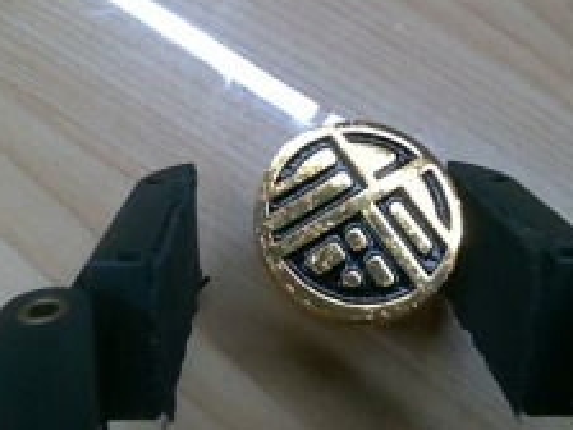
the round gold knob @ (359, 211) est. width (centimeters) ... 2.9
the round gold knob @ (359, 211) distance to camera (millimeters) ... 80
